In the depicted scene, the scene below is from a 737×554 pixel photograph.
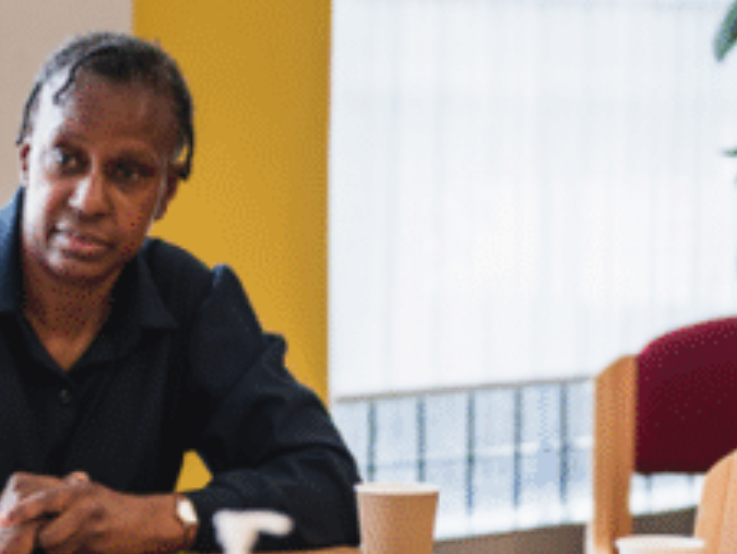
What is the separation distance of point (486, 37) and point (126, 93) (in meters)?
2.32

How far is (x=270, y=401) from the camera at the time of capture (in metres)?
2.72

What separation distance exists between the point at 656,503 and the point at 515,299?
29.8 inches

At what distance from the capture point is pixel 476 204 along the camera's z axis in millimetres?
4913

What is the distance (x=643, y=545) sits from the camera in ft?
6.22

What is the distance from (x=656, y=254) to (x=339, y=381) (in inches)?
40.8

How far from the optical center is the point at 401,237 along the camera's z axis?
4765 mm

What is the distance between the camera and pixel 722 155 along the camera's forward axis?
18.0 ft

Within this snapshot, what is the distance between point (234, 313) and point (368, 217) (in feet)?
6.21

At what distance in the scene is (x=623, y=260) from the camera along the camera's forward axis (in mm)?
5260

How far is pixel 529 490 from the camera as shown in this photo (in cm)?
523

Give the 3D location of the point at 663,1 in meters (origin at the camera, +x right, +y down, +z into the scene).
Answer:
(0.67, -0.63, 5.30)

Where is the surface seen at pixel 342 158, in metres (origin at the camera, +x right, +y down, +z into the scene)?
(-0.05, -0.24, 4.64)

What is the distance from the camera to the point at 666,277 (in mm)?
5359

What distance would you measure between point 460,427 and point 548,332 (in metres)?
0.28

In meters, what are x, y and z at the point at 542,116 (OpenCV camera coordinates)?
(0.38, -0.35, 5.05)

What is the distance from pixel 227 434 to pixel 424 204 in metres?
2.14

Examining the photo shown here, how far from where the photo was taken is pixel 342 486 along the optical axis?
2.62 metres
